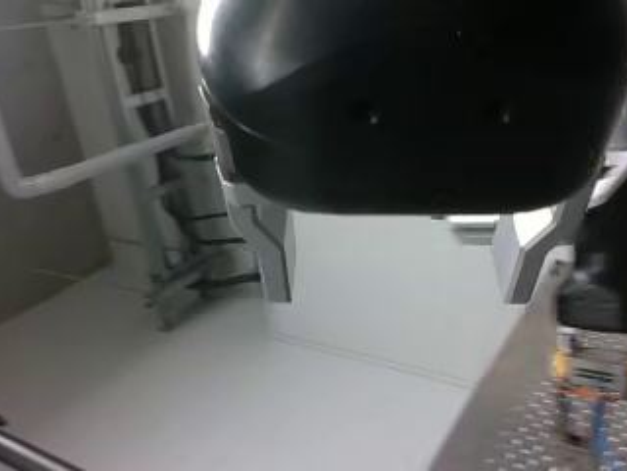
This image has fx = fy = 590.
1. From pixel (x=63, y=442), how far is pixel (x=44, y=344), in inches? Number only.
24.3
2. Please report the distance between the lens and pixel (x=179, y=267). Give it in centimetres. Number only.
222.7
